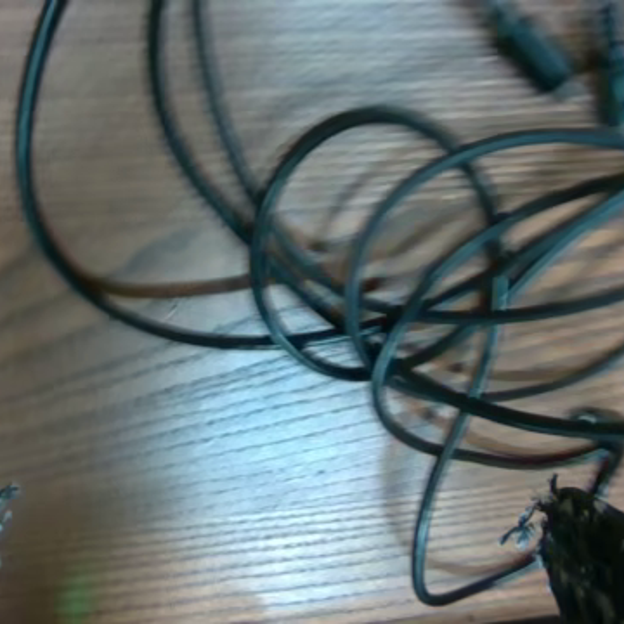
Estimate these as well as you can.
What is the distance that the fingertips are from the small plug at pixel <527, 45>?
=> roughly 14.6 centimeters
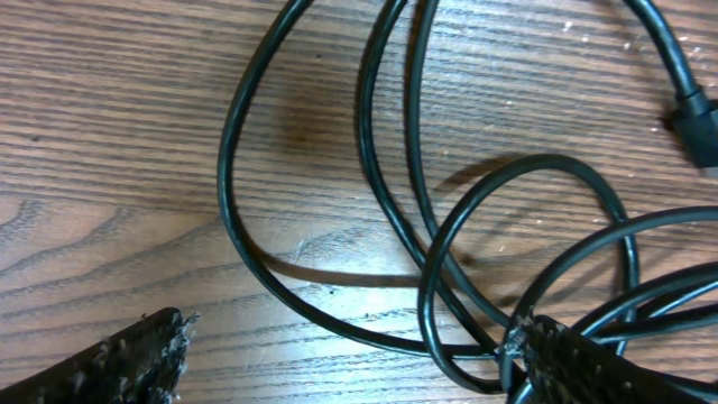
What is the distance that the fingertips are from the small plug at pixel <693, 118>?
=> roughly 12.0 centimeters
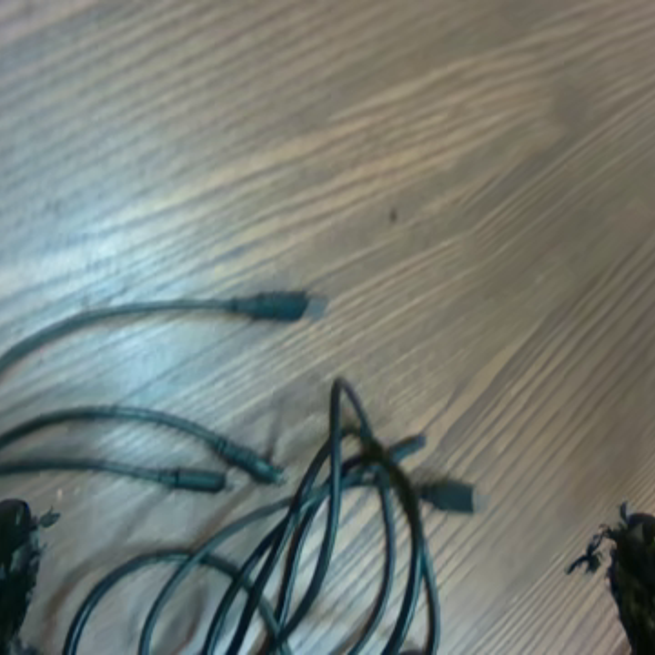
What is the distance that the fingertips are from the small plug at pixel <450, 493>?
=> roughly 23.7 centimeters
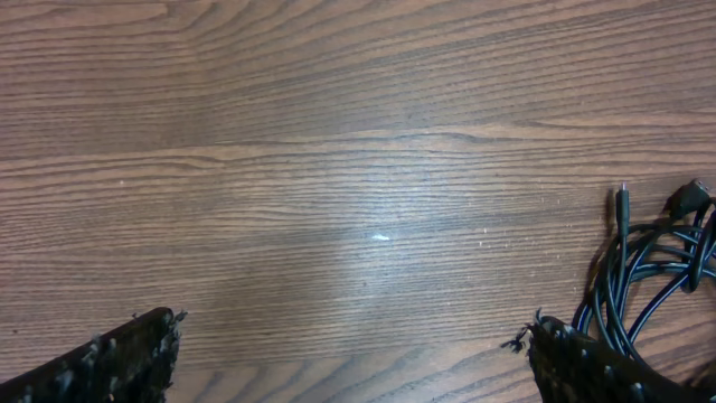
What is the distance that the fingertips are from the small plug at pixel <689, 199>?
=> roughly 31.4 centimeters
